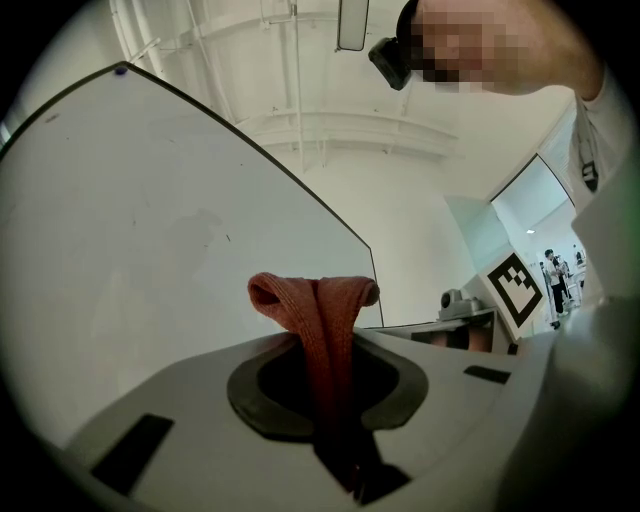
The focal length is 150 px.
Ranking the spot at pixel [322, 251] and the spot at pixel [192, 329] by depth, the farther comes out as the spot at pixel [322, 251].
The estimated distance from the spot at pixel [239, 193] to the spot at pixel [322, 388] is 292 millimetres.
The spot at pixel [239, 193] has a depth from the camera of 240 millimetres.
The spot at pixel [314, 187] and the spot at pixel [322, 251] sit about 1353 millimetres from each other.
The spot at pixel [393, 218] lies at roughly 1402 millimetres from the camera.
